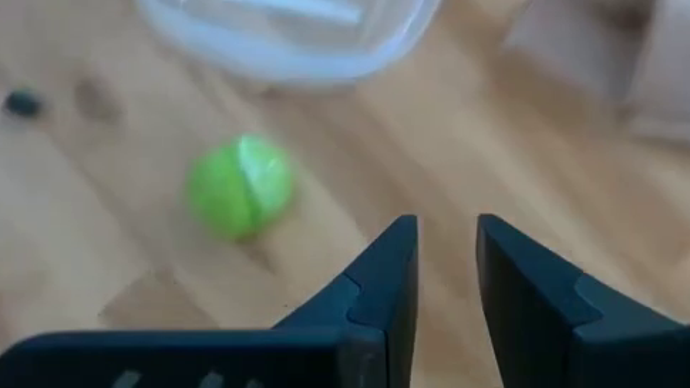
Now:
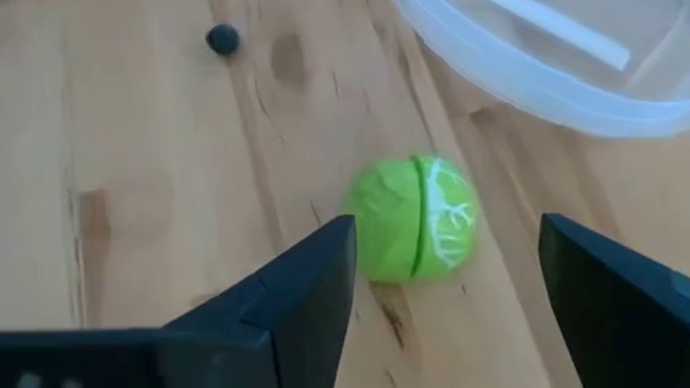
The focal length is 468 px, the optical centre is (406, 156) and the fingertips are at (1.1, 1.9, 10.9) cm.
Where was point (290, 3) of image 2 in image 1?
[73, 54]
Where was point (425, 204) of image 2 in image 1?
[244, 172]
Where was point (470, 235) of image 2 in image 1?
[285, 179]
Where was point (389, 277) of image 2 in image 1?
[242, 232]
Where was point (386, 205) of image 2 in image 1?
[217, 186]
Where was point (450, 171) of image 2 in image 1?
[255, 142]
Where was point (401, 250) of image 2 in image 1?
[241, 210]
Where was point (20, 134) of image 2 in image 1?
out of view
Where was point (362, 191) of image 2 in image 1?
[196, 182]
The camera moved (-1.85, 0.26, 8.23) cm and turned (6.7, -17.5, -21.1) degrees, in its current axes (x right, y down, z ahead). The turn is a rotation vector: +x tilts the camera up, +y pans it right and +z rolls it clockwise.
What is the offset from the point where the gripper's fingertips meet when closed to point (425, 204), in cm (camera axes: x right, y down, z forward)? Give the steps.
Same point in image 1: (244, 172)
Lens distortion: small
Without the rotation = (244, 172) rotated by (-6.7, 17.5, 21.1) degrees = (385, 193)
Parallax in x = 385 − 425 = -40 px
Pixels from centre = 385 − 406 = -21 px
Depth = (focal length × move right − pixels from centre × move ahead) / parallax = (468 × (-1.85) − (-21) × 8.23) / (-40) = (-865.8 − (-172.83)) / (-40) = -692.97 / (-40) = 17.3 cm
Right of the camera = (x − centre x) × depth / focal length = (425 − 406) × 17.3 / 468 = 0.7 cm
Down from the camera = (y − centre y) × depth / focal length = (204 − 156) × 17.3 / 468 = 1.8 cm
Offset = (right, down, depth) − fingertips = (0.7, 1.8, 17.3) − (1.1, 1.9, 10.9) = (-0.4, -0.1, 6.4) cm
Between the fingers? no
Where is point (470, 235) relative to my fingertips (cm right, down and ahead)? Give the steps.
Same point in image 1: (285, 179)
Lens distortion: small
Without the rotation = (285, 179) rotated by (-6.7, 17.5, 21.1) degrees = (417, 213)
Parallax in x = 417 − 470 = -53 px
Pixels from centre = 417 − 406 = 11 px
Depth = (focal length × move right − pixels from centre × move ahead) / parallax = (468 × (-1.85) − 11 × 8.23) / (-53) = (-865.8 − 90.53) / (-53) = -956.33 / (-53) = 18.0 cm
Right of the camera = (x − centre x) × depth / focal length = (470 − 406) × 18.0 / 468 = 2.5 cm
Down from the camera = (y − centre y) × depth / focal length = (235 − 156) × 18.0 / 468 = 3.0 cm
Offset = (right, down, depth) − fingertips = (2.5, 3.0, 18.0) − (1.1, 1.9, 10.9) = (1.4, 1.1, 7.1) cm
Between the fingers? no
